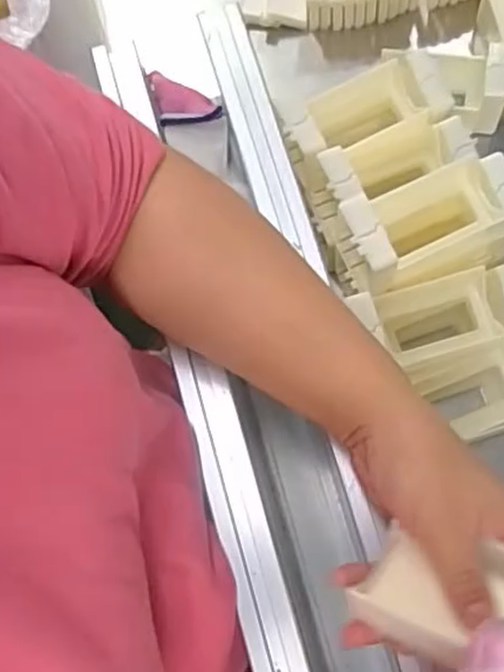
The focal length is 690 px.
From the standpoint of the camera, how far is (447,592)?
275 millimetres

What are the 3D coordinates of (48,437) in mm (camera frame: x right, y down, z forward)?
(-72, 37, 253)

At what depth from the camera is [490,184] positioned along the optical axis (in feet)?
1.456

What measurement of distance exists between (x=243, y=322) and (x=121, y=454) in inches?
3.42

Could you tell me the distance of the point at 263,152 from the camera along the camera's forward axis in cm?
44.6

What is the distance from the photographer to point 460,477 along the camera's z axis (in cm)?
28.2

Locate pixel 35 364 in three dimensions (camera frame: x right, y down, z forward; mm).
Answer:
(-76, 11, 253)

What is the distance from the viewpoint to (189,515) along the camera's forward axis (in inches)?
14.06

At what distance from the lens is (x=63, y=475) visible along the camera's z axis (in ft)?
0.844

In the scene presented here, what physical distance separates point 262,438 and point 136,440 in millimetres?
206

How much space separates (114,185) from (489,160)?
25.2 cm

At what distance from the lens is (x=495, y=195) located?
1.454 ft

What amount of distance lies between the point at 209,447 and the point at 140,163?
15.5 centimetres

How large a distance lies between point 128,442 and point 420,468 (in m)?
0.126

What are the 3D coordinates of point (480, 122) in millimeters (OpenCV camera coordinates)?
(186, -170, 552)

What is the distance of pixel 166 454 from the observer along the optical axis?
1.130ft

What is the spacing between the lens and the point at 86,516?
0.864 ft
